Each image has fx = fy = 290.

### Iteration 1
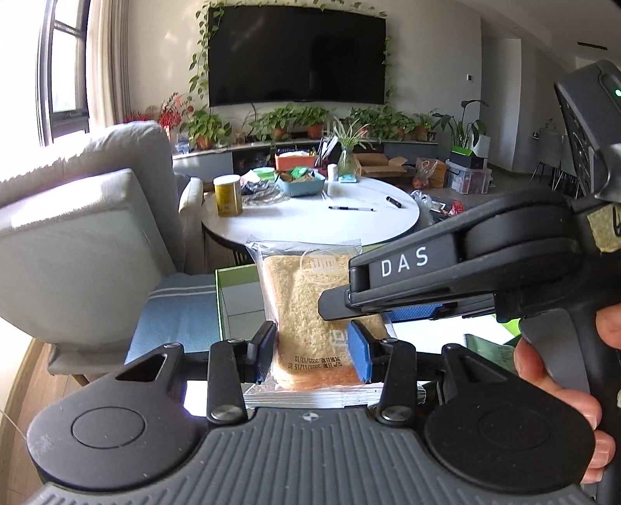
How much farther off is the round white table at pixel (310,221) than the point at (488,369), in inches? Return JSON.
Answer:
{"value_in": 28.4}

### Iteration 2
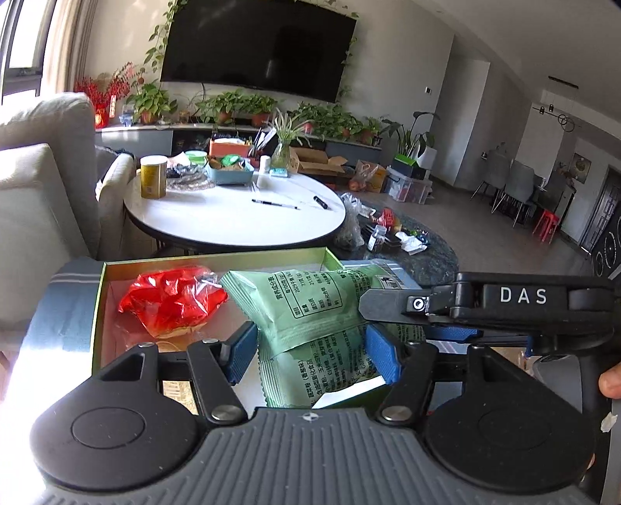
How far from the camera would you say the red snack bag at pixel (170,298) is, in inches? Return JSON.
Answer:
{"value_in": 8.9}
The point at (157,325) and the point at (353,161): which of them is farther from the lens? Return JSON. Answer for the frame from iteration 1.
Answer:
{"value": "point at (353,161)"}
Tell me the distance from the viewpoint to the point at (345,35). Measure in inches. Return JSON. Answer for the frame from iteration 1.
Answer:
{"value_in": 74.9}
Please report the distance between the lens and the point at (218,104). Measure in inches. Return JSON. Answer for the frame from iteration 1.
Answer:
{"value_in": 76.9}
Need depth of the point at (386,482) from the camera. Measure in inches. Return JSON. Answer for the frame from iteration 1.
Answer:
{"value_in": 1.5}
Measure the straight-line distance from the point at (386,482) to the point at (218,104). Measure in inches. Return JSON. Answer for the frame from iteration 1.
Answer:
{"value_in": 94.5}
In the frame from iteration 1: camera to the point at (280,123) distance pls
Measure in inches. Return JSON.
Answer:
{"value_in": 80.3}
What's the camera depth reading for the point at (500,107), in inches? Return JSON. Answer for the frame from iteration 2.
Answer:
{"value_in": 131.6}
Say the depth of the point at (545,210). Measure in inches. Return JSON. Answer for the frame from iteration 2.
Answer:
{"value_in": 131.4}
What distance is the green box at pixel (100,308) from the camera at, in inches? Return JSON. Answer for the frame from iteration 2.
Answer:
{"value_in": 7.9}
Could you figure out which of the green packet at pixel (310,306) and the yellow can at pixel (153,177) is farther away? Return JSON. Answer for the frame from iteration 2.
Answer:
{"value": "yellow can"}
